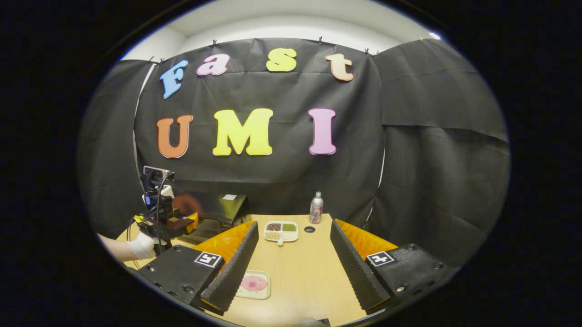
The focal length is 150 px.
Of the two, the bottle seen at <316, 208> and the oven seen at <221, 209>, which one is farther back?
(a) the oven
(b) the bottle
(b)
More than 200 cm between the camera and the spot at pixel <280, 143>?
(a) No
(b) Yes
(a)
If I'm looking through this camera, how far away is the small dark cap seen at <309, 230>?
(a) 62 cm
(b) 37 cm
(a)
From where this photo was taken, how far away is the spot at pixel <306, 232>?
(a) 184 cm
(b) 61 cm
(c) 106 cm
(b)
Measure how far the bottle seen at <316, 208> and the oven seen at <221, 209> are from each other.
(a) 21 cm
(b) 43 cm
(b)
Can you measure the small dark cap seen at <309, 230> to the spot at pixel <392, 155>?
(a) 71 cm
(b) 269 cm
(c) 37 cm
(d) 138 cm
(a)
Which is the far one, the spot at pixel <306, 214> or the spot at pixel <243, 106>?
(a) the spot at pixel <243, 106>
(b) the spot at pixel <306, 214>
(b)
The spot at pixel <172, 136> to the spot at pixel <184, 168>, how far?
(a) 39 cm
(b) 26 cm
(b)
